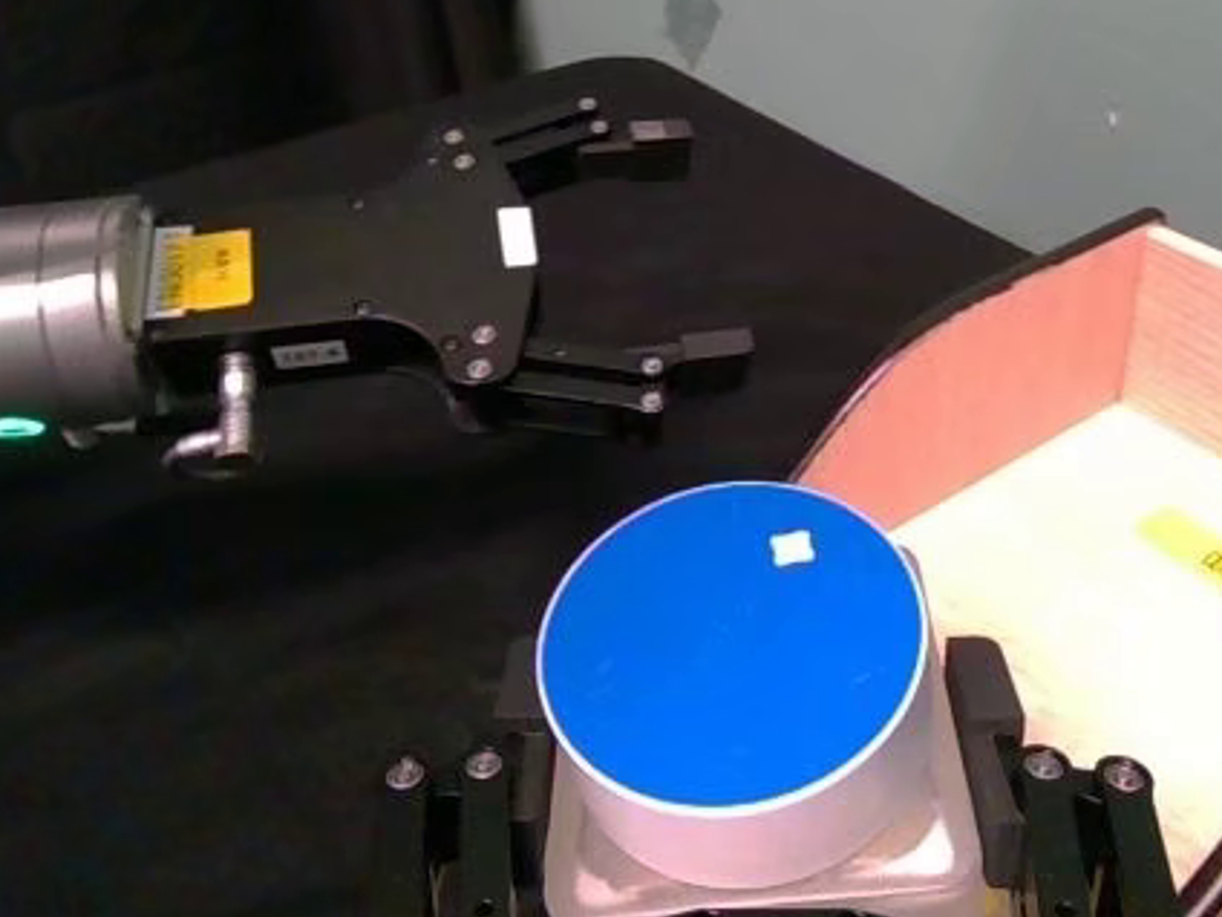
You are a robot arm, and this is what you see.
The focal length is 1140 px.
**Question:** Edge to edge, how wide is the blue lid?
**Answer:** Close to 46 mm.

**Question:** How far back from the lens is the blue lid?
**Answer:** Roughly 133 mm from the viewpoint.

